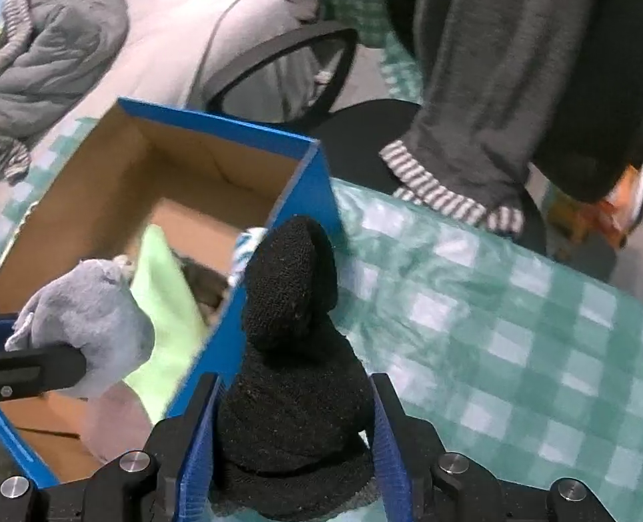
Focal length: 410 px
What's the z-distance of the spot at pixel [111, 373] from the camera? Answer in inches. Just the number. 5.8
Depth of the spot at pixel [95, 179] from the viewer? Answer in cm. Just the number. 35.2
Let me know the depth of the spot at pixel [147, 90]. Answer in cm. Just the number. 89.7
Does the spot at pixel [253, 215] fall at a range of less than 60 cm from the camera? yes
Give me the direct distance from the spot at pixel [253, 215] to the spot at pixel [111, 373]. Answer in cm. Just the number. 24.8
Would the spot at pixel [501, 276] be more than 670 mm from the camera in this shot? no
